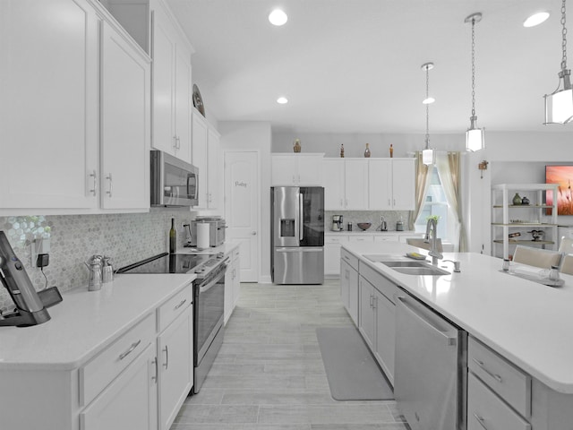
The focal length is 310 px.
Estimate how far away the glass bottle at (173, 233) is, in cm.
322.7
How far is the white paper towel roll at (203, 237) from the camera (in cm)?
344.7
